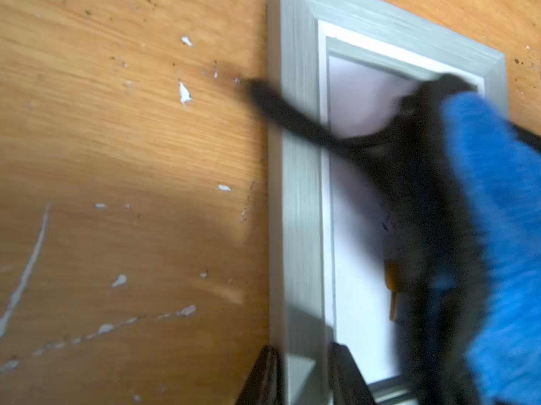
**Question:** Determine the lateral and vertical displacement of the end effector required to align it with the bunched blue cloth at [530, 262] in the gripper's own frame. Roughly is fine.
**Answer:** Move the gripper 9cm right and 3cm up.

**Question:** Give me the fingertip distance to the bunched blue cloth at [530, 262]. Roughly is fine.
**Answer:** Estimated at 9cm.

